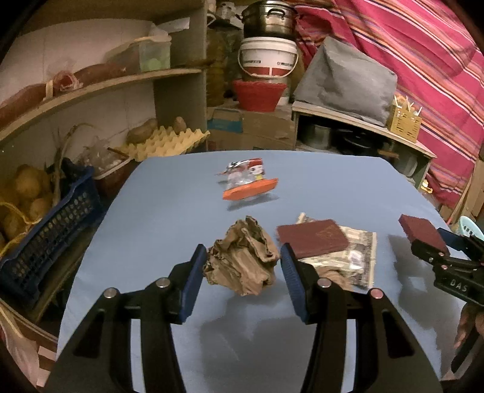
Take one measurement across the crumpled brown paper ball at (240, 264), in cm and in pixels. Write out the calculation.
Physical span ≈ 4.8 cm
Opposite edges: (219, 285), (270, 236)
Span in the image = √((270 − 219)² + (285 − 236)²) = 71 px
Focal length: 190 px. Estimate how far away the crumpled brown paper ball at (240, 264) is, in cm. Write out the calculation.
Depth = focal length × physical span / span in the image = 190 × 4.8 / 71 = 12.8 cm
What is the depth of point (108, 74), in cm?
28.4
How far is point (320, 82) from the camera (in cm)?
74.0
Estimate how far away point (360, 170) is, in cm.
39.7
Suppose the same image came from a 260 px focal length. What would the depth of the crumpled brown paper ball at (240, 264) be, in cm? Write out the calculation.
Depth = focal length × physical span / span in the image = 260 × 4.8 / 71 = 17.6 cm
